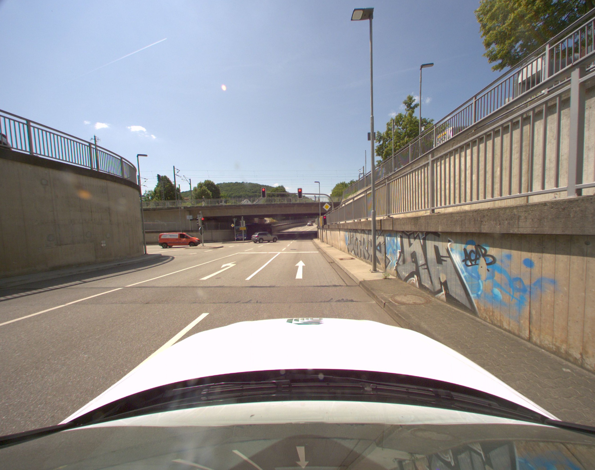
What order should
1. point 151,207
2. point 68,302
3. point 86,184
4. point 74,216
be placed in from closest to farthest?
point 68,302, point 74,216, point 86,184, point 151,207

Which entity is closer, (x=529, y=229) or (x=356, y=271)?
(x=529, y=229)

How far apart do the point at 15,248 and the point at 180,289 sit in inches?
271

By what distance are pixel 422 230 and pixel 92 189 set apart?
46.2ft

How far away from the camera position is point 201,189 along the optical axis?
68671 mm

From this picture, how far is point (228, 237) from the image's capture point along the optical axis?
1684 inches

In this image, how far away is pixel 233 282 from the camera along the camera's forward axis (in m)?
6.89

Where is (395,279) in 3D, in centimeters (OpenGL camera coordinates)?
(258, -124, -614)

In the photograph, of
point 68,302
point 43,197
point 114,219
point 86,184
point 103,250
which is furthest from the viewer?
point 114,219

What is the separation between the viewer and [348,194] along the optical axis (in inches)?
1178

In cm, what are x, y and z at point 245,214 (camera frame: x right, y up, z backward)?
(-1070, 359, -4208)

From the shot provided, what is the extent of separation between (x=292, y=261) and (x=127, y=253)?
9762 mm

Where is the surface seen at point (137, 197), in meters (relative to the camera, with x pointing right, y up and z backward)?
(-11.35, 2.44, -15.40)

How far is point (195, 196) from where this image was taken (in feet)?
227

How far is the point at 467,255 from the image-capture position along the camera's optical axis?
3.56m

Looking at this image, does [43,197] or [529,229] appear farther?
[43,197]

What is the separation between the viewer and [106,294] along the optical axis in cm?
562

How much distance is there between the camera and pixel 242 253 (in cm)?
1723

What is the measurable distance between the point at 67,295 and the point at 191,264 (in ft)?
18.7

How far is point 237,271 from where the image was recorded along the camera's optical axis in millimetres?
9074

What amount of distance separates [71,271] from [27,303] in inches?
179

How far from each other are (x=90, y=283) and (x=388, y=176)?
32.6ft

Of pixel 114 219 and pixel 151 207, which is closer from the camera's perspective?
pixel 114 219
